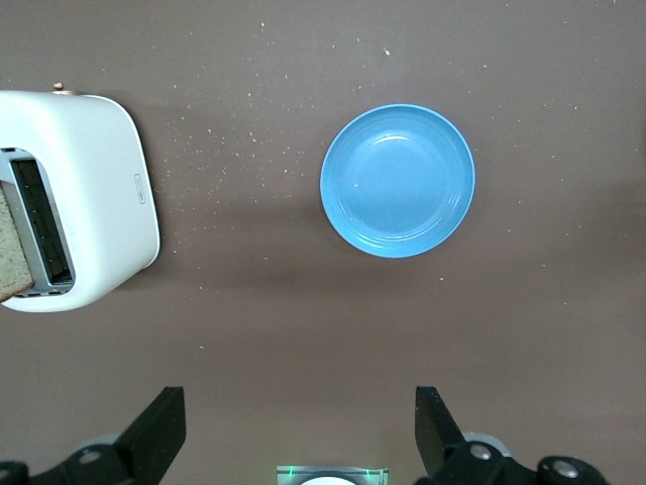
After a vertical flip of this frame, where would the toaster appear: right or left? left
Should the operator aim the camera further left or right to push the toaster out of the frame sooner? right
